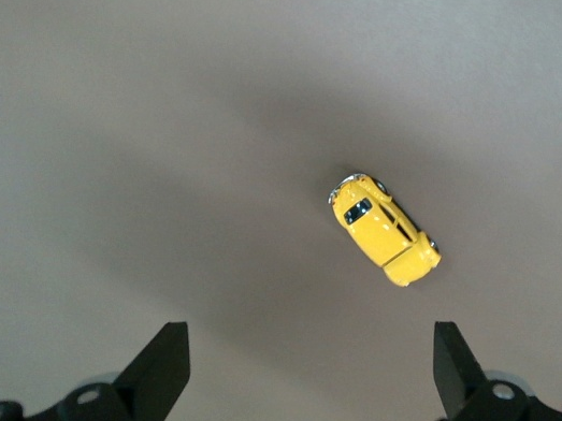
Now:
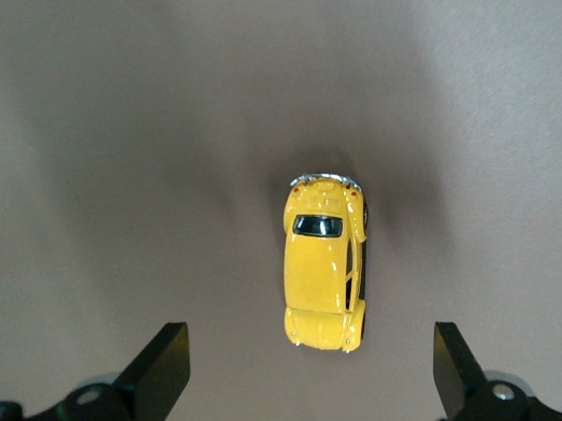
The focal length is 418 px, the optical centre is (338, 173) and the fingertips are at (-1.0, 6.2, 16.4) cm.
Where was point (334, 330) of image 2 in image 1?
[416, 259]
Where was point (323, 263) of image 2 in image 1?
[379, 228]
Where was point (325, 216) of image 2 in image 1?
[358, 202]
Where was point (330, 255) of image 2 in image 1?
[379, 221]
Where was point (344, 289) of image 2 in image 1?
[399, 232]
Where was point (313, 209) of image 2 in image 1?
[350, 204]
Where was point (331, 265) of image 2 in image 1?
[383, 227]
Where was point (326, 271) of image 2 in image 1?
[383, 232]
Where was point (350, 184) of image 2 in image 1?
[358, 176]
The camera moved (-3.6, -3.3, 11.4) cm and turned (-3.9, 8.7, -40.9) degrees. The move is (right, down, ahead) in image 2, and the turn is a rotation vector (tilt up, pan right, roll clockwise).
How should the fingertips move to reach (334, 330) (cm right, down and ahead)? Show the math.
Match in image 1: (416, 259)
Lens distortion: small
With the camera's turn undone = (416, 259) rotated by (3.9, -8.7, 40.9) degrees = (292, 239)
Shift in y = 239 - 330 = -91 px
Pixels from centre = 239 - 173 = 66 px
Depth = (focal length * move down - pixels from centre * move ahead) / shift = (418 * (-3.3) - 66 * 11.4) / (-91) = (-1379.4 - 752.4) / (-91) = -2131.8 / (-91) = 23.4 cm
Right of the camera = (x - centre x) * depth / focal length = (334 - 338) * 23.4 / 418 = -0.2 cm
Down from the camera = (y - centre y) * depth / focal length = (330 - 173) * 23.4 / 418 = 8.8 cm
From the fingertips = (right, down, depth) - fingertips = (-0.2, 8.8, 23.4) - (-1.0, 6.2, 16.4) = (0.8, 2.6, 7.0) cm
Would the fingertips close on that exact spot? no
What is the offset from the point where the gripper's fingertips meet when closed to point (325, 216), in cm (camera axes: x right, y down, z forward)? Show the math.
Match in image 1: (358, 202)
Lens distortion: small
With the camera's turn undone = (358, 202) rotated by (3.9, -8.7, 40.9) degrees = (285, 160)
Shift in y = 160 - 216 = -56 px
Pixels from centre = 160 - 173 = -13 px
Depth = (focal length * move down - pixels from centre * move ahead) / shift = (418 * (-3.3) - (-13) * 11.4) / (-56) = (-1379.4 - (-148.2)) / (-56) = -1231.2 / (-56) = 22.0 cm
Right of the camera = (x - centre x) * depth / focal length = (325 - 338) * 22.0 / 418 = -0.7 cm
Down from the camera = (y - centre y) * depth / focal length = (216 - 173) * 22.0 / 418 = 2.3 cm
From the fingertips = (right, down, depth) - fingertips = (-0.7, 2.3, 22.0) - (-1.0, 6.2, 16.4) = (0.3, -3.9, 5.6) cm
Would the fingertips close on that exact spot? no
